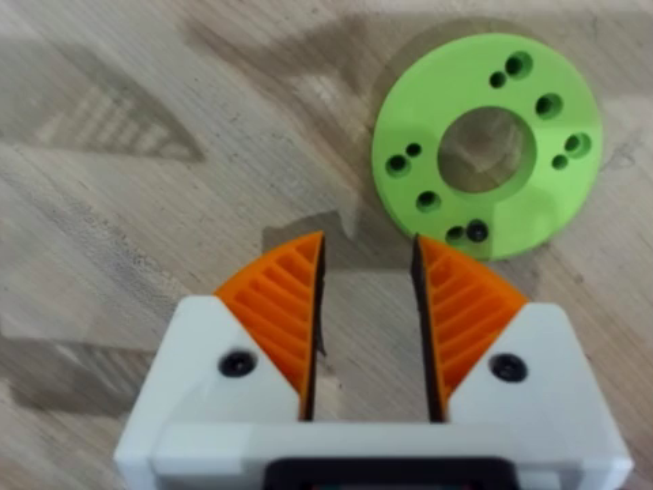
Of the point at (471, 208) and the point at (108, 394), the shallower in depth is the point at (471, 208).
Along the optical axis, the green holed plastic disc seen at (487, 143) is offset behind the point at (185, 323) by 0.073 metres.
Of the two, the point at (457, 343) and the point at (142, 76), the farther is the point at (142, 76).
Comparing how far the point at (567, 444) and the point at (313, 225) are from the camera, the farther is the point at (313, 225).
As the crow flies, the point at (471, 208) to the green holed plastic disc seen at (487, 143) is 0.031 metres.
